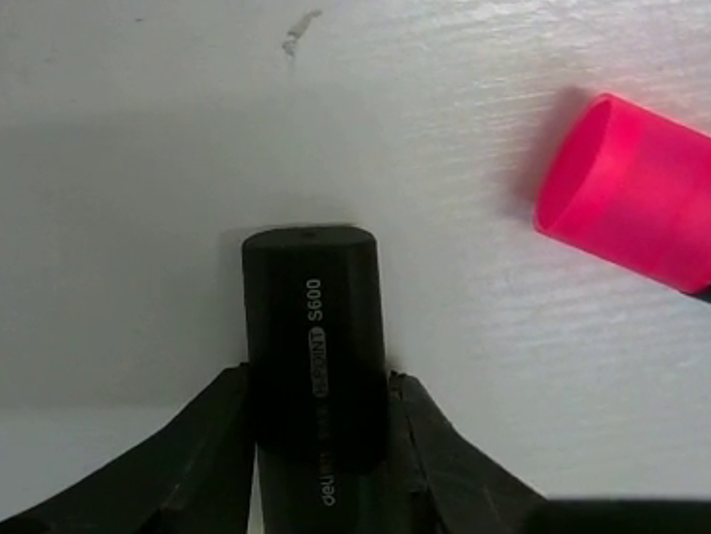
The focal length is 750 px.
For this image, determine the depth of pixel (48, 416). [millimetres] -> around 148 mm
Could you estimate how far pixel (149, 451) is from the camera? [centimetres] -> around 9.8 cm
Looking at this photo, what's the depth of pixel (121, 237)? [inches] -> around 5.3 in
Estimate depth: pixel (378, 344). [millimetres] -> around 139 mm
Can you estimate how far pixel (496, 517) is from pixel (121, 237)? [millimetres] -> around 88 mm
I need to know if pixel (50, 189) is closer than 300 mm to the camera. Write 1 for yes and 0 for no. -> 1
